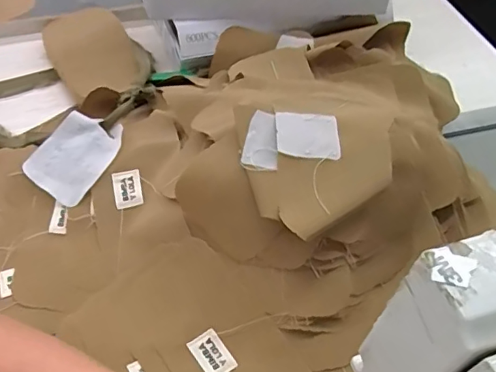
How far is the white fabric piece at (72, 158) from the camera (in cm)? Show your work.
Endpoints: (120, 124), (56, 202)
True size ≈ 10.5 cm
Size in pixels = √((120 − 56)² + (202 − 124)²) = 101 px
Focal length ≈ 510 px
Distance = focal length × true size ÷ size in pixels = 510 × 10.5 ÷ 101 = 53.0 cm
